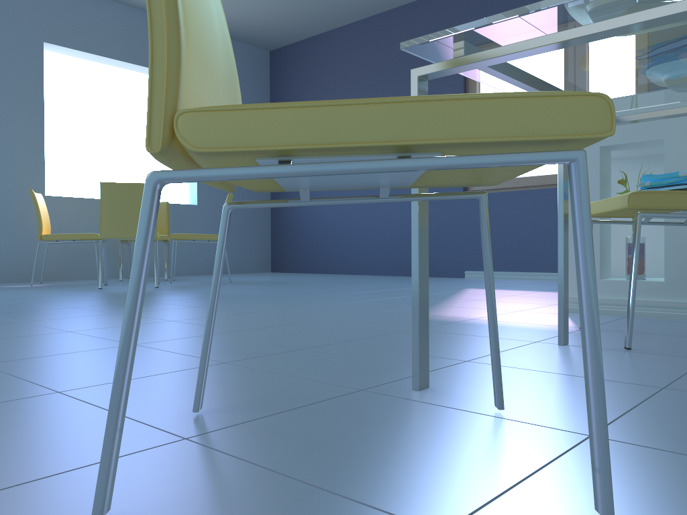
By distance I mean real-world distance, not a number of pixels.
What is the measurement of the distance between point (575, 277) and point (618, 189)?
508 millimetres

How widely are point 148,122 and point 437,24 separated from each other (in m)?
5.18

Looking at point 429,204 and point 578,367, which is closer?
point 578,367

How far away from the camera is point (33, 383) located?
1095mm

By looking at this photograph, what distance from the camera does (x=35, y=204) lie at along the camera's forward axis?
169 inches

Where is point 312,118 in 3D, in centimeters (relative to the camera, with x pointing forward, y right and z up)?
(52, -3, 12)

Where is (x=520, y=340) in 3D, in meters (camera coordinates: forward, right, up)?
(1.58, 0.47, -0.22)

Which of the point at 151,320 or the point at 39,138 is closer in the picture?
the point at 151,320

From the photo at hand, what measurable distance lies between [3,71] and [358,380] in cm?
479

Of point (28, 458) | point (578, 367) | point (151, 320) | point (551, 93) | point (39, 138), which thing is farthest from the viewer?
point (39, 138)

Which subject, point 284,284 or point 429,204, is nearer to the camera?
point 284,284

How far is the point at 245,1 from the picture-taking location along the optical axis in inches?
212

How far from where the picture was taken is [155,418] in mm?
865

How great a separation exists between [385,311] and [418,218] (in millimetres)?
1370

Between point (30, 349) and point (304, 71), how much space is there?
535cm

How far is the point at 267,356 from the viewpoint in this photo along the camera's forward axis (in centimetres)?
137

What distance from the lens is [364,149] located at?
54cm

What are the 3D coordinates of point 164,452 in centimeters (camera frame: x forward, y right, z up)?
(72, -22, -23)

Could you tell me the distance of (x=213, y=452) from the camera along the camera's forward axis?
0.71 metres

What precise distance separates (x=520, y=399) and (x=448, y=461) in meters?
0.32

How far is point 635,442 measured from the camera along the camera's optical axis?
743 mm

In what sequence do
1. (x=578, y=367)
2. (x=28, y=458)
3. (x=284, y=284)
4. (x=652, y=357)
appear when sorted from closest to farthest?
1. (x=28, y=458)
2. (x=578, y=367)
3. (x=652, y=357)
4. (x=284, y=284)

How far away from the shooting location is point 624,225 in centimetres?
247
